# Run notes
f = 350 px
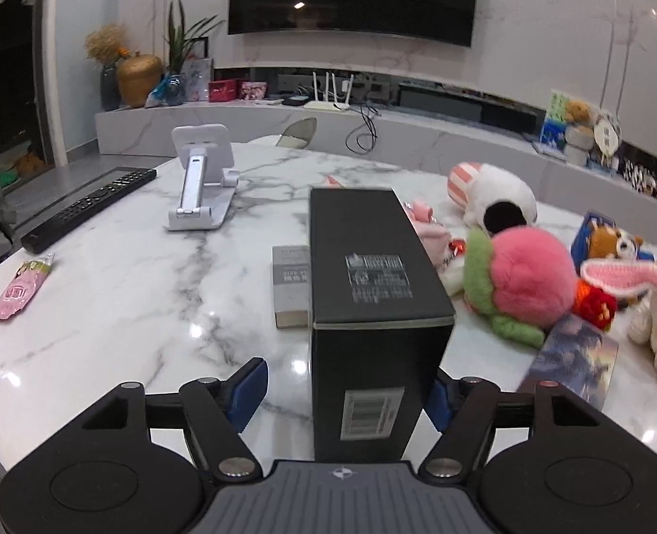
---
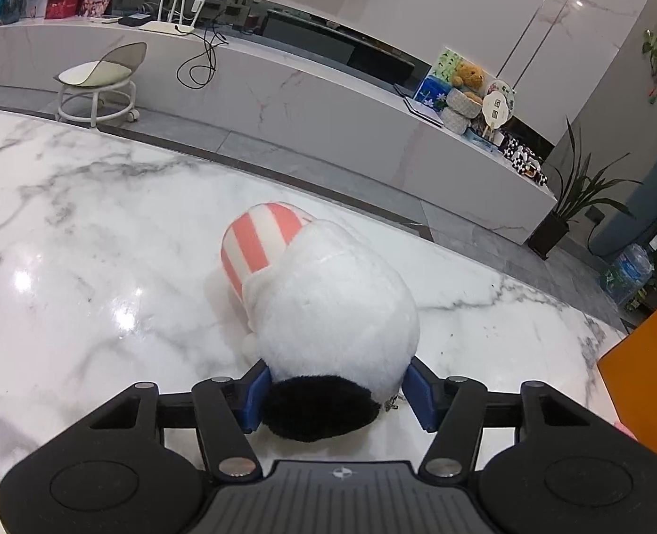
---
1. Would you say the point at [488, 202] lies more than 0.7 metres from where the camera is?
yes
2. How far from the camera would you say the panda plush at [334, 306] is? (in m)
0.12 metres
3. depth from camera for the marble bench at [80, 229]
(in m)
0.18 metres
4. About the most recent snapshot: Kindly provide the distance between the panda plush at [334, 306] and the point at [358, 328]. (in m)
0.01 metres
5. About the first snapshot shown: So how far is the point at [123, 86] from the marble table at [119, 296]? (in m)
2.15 metres
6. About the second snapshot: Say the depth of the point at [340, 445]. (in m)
0.16 metres
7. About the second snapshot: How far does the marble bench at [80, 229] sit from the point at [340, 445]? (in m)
0.20 metres
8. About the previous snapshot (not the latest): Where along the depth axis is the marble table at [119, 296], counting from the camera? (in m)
0.25 metres
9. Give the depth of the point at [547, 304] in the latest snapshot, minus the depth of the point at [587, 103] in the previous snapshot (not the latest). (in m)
-0.84 metres
